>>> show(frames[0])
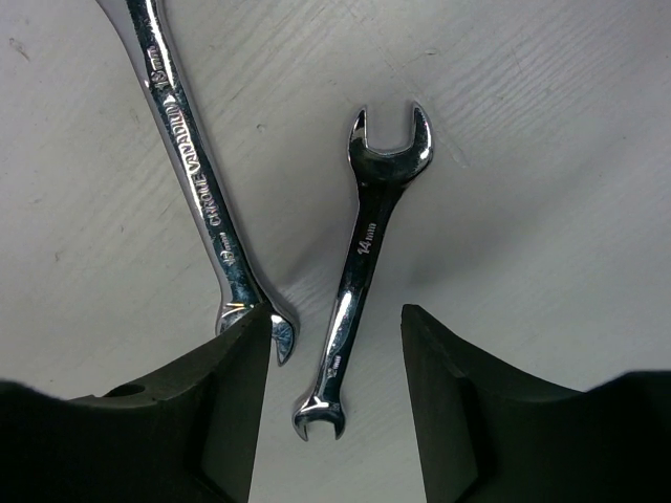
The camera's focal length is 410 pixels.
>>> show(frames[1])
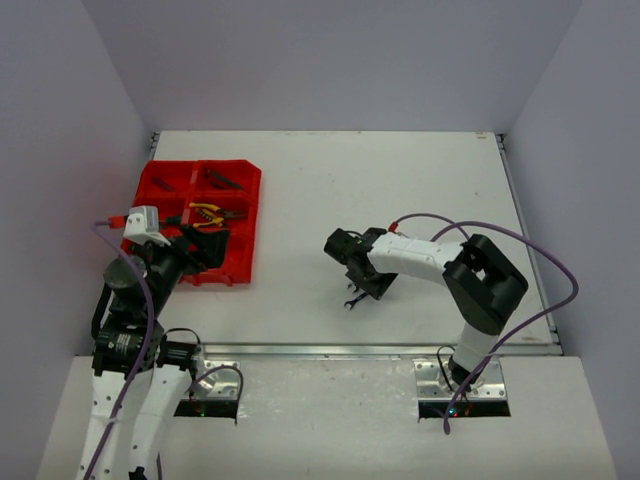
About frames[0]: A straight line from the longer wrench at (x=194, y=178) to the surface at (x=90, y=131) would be four centimetres long.
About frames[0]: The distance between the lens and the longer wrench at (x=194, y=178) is fourteen centimetres.
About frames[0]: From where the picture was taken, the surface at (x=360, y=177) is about fourteen centimetres away.
